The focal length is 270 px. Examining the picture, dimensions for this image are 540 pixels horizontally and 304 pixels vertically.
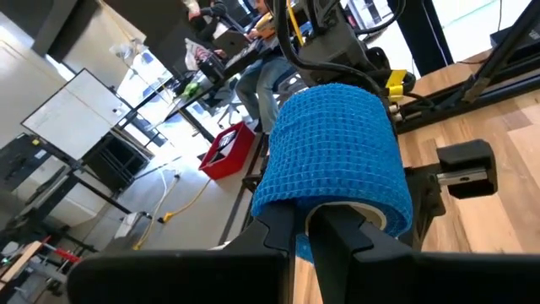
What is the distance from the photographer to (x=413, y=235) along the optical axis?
210 millimetres

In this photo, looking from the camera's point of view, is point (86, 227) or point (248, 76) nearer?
point (248, 76)

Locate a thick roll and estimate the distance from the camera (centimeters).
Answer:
[333, 143], 9.4 centimeters

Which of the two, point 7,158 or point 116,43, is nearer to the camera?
point 7,158

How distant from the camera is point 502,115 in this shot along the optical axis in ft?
1.556

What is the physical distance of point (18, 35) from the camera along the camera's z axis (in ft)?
10.851

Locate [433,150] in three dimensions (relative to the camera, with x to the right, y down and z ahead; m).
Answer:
(0.307, -0.008, 0.517)

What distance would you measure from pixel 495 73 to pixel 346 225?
22.36 inches

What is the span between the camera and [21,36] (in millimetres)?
3329

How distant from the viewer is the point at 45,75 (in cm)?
345.5

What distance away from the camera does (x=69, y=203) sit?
12.096 feet

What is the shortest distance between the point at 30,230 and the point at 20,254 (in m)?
0.345

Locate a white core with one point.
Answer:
(374, 217)

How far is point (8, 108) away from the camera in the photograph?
3182 millimetres

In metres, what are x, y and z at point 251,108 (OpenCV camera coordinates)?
(-0.206, -0.450, 2.657)

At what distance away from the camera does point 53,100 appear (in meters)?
3.322

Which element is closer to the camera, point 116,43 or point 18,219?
point 18,219

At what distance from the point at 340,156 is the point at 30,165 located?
343.8 cm

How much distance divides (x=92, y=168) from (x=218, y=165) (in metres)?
2.414
